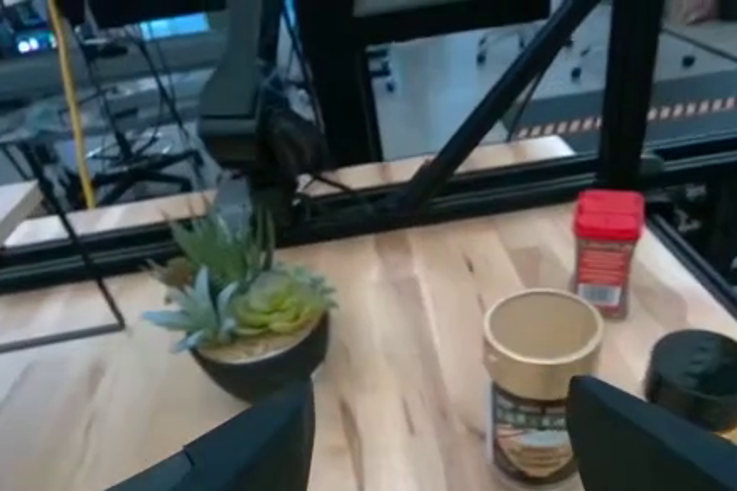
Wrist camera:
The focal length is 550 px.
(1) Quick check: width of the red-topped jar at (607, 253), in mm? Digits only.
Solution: 38
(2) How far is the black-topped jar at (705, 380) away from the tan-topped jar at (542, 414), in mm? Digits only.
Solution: 75
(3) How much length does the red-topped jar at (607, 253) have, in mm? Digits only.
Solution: 99
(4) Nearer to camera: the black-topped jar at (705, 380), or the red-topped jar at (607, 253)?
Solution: black-topped jar
